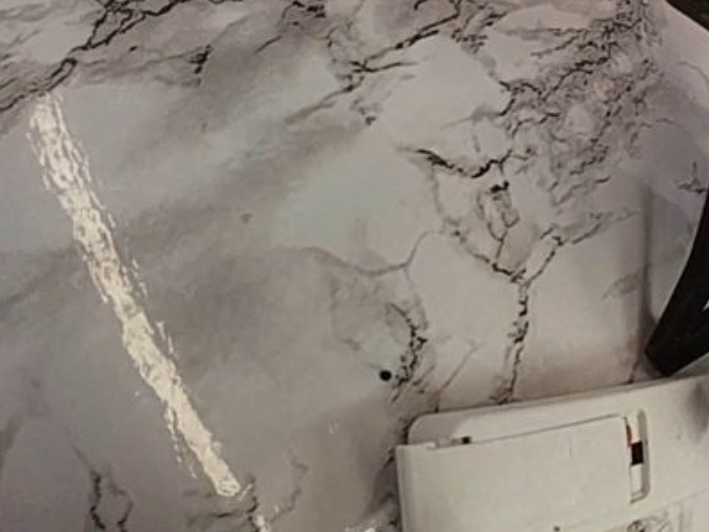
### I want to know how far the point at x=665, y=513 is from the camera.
16.7 centimeters.

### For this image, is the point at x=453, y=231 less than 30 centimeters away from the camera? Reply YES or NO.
YES.

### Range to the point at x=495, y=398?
14.8 centimeters.

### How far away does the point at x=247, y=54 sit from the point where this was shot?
13.7 centimeters.

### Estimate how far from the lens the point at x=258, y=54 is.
13.8 centimeters.

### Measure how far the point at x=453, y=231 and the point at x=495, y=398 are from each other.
4.4 centimeters.

